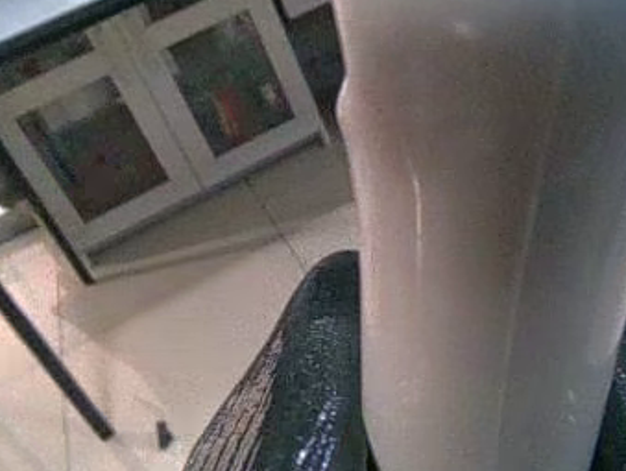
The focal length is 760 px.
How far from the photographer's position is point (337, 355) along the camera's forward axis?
0.066 meters

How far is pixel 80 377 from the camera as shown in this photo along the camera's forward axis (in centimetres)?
150.7

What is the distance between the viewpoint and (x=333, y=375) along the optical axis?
6.4 centimetres

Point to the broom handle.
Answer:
(527,156)

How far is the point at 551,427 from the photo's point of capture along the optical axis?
5.5 cm

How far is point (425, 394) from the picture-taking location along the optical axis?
5.5cm

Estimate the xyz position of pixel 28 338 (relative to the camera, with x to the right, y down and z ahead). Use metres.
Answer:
(-0.436, 0.159, 1.216)

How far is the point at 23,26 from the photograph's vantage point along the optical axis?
1.043m

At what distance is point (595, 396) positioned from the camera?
0.181 feet

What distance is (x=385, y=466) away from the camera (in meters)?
0.061

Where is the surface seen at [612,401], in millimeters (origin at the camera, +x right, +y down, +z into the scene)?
(26, 15, 64)
